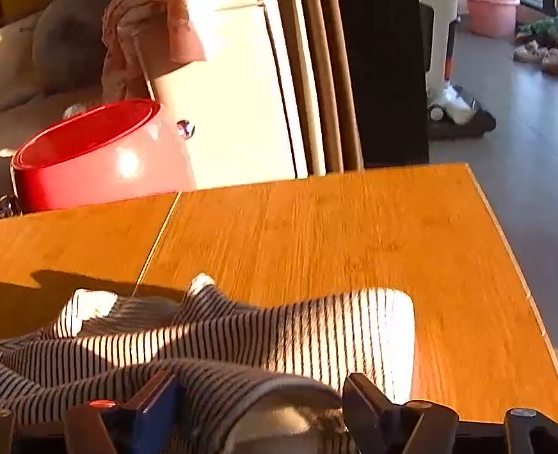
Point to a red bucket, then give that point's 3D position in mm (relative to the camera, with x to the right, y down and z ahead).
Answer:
[98, 156], at (-209, -85, 526)

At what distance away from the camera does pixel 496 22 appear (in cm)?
284.4

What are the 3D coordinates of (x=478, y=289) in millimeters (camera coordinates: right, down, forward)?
(127, 37, 281)

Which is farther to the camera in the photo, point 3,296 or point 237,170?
point 237,170

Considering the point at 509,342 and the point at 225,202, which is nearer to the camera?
the point at 509,342

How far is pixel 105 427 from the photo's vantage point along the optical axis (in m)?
0.08

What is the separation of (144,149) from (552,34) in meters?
2.86

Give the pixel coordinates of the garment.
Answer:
(316,335)

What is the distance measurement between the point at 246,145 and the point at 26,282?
526 mm

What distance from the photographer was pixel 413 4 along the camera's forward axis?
3.909ft

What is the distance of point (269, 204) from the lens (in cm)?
40.4

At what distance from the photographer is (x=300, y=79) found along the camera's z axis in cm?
97.1

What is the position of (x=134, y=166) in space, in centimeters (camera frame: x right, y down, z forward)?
(-17.3, -7.5, 55.3)

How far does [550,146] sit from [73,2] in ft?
5.42

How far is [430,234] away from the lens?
33.4cm

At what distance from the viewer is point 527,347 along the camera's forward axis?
23.5cm

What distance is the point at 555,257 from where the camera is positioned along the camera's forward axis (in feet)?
3.48

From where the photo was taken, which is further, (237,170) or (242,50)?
(237,170)

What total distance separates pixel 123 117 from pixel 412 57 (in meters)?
0.93
